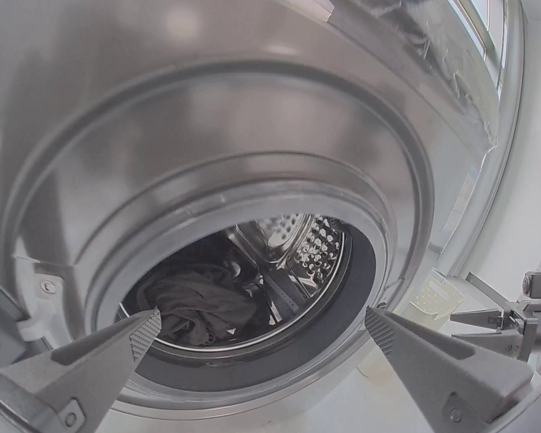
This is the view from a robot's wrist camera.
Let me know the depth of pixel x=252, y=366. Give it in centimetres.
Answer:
30.1 centimetres
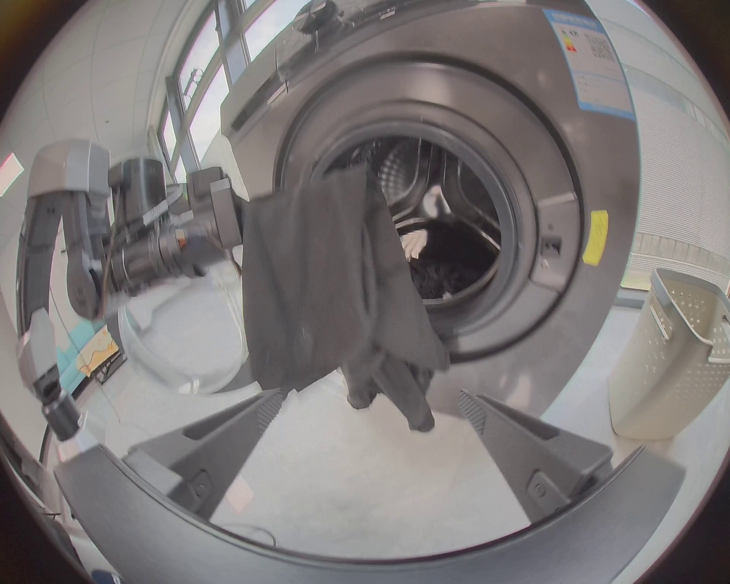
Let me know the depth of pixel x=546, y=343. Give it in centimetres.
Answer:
21.5 centimetres
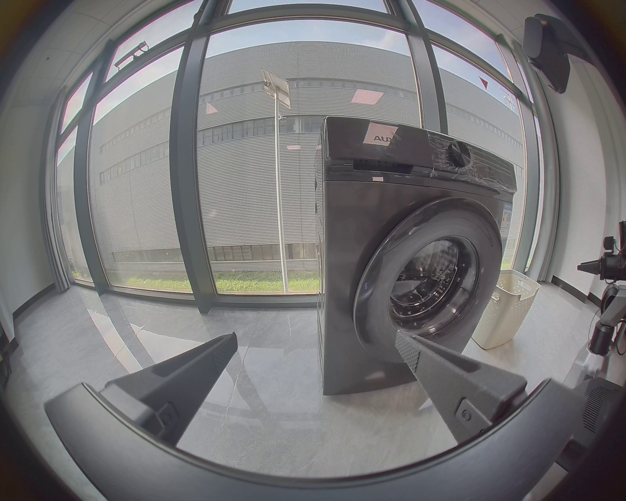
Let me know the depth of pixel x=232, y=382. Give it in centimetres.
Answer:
55.3 centimetres
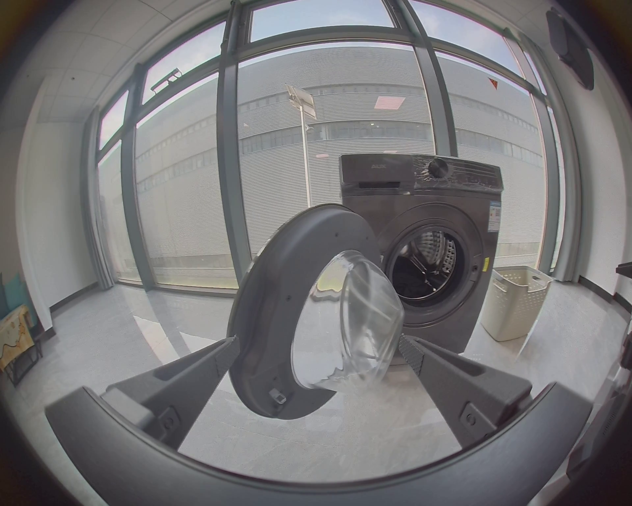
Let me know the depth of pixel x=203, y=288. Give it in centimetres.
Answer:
144.8 centimetres
